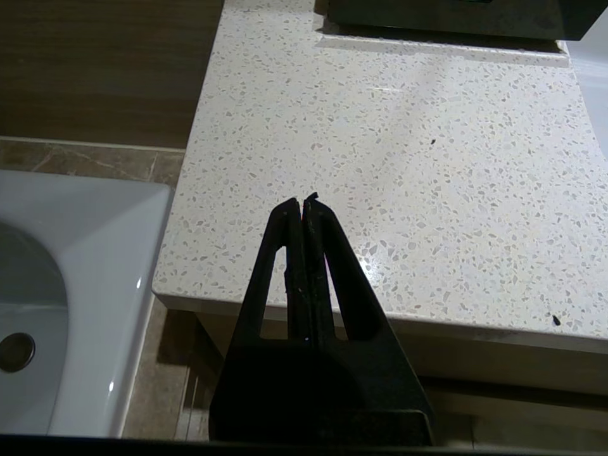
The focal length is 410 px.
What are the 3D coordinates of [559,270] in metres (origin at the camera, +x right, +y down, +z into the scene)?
(0.166, 0.028, 0.283)

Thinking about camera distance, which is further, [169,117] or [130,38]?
[169,117]

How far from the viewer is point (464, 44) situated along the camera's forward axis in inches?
15.04

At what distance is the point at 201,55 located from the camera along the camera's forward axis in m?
0.464

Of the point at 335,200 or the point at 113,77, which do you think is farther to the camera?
the point at 113,77

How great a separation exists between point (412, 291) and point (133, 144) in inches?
20.11

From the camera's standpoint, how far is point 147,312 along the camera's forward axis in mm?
492

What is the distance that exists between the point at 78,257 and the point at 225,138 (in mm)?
313

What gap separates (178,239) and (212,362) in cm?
29.9

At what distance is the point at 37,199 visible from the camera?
0.536 m

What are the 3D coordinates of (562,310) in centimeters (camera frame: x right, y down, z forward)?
(16.1, 5.2, 27.1)

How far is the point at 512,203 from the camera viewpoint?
305mm

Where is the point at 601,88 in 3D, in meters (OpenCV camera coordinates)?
(0.386, -0.181, 0.570)

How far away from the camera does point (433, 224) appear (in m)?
0.293

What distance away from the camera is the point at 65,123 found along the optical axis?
1.905ft

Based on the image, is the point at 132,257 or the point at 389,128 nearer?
the point at 389,128

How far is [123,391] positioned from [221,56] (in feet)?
1.216

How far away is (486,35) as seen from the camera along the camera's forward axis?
38.9 cm

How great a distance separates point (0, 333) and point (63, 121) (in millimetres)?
565

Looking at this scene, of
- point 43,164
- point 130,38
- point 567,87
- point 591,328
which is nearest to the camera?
point 591,328

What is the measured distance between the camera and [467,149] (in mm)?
326

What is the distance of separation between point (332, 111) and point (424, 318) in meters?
0.175

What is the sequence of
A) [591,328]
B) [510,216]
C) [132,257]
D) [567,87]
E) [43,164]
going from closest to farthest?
1. [591,328]
2. [510,216]
3. [567,87]
4. [132,257]
5. [43,164]
